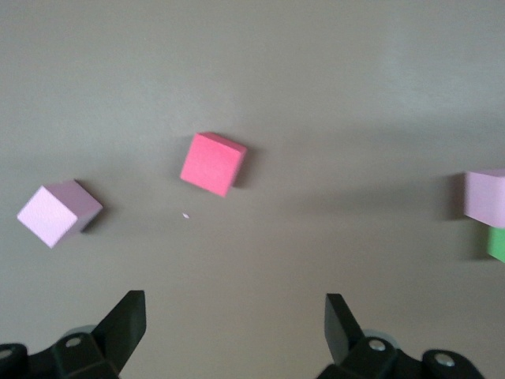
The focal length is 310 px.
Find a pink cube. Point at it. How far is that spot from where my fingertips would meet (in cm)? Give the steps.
Where the fingertips would meet: at (235, 308), depth ≈ 16.4 cm
Pink cube: at (215, 158), depth ≈ 36.9 cm
Ahead = object depth - fingertip depth = 36.9 - 16.4 = 20.5 cm
Right of the fingertips ≈ -3.8 cm
Down from the fingertips ≈ -10.4 cm
Distance = sqrt(ahead^2 + right^2 + down^2) = sqrt(20.5^2 + (-3.8)^2 + (-10.4)^2) = 23.3 cm
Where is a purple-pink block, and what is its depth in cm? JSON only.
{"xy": [60, 208], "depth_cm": 39.4}
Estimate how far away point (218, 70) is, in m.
0.403
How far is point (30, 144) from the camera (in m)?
0.441
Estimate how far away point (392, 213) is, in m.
0.430
